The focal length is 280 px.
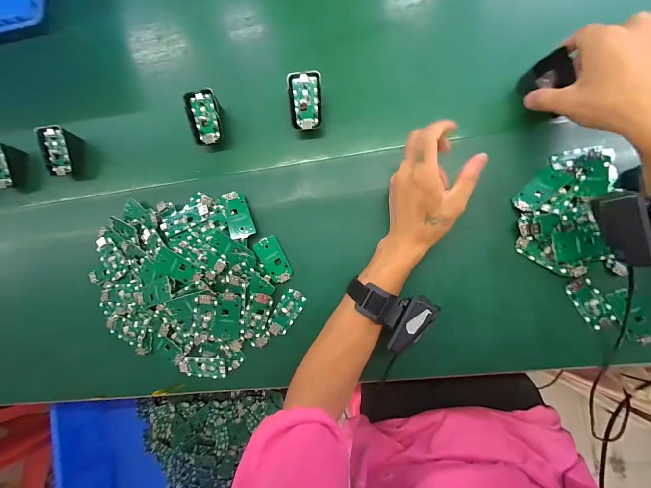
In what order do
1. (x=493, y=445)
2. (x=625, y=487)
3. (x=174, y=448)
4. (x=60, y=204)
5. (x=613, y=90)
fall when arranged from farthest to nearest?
(x=625, y=487)
(x=174, y=448)
(x=60, y=204)
(x=493, y=445)
(x=613, y=90)

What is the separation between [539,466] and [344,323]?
341 mm

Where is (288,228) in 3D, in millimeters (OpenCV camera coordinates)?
(-49, -22, 380)

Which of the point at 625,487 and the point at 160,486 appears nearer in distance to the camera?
the point at 160,486

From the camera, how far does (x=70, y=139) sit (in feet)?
1.400

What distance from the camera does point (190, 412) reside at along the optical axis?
729mm

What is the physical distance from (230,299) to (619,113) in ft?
1.434

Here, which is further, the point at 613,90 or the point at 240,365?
the point at 240,365

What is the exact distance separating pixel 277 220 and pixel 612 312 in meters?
0.423

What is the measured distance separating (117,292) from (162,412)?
52.5 cm

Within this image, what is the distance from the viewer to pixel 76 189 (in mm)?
557

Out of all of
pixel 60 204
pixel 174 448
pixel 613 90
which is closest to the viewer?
pixel 613 90

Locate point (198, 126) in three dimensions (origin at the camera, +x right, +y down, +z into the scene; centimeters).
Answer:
(-17.7, -16.4, 39.1)

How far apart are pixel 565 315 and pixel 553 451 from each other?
216mm

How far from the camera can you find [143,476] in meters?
0.760

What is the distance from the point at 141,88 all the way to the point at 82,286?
516 mm

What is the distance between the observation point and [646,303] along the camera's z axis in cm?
32.3

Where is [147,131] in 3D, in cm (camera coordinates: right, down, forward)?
(-36.2, -23.0, 57.0)

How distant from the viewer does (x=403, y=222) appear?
30.4cm

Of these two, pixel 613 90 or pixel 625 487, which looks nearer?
pixel 613 90

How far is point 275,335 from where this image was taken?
0.375 meters

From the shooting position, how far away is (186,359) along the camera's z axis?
0.380 meters

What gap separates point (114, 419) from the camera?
78.7cm
